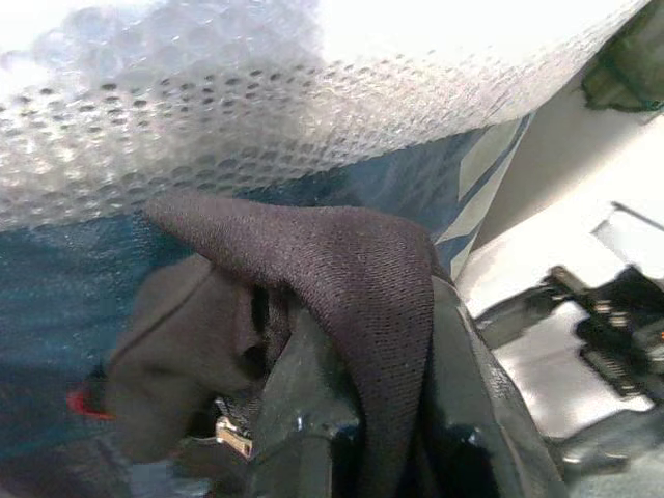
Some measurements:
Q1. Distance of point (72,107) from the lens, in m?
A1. The depth is 0.115 m.

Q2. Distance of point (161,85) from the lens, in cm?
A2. About 12.1 cm.

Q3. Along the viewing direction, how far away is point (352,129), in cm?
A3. 18.5 cm, roughly.

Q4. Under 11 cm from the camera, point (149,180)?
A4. no

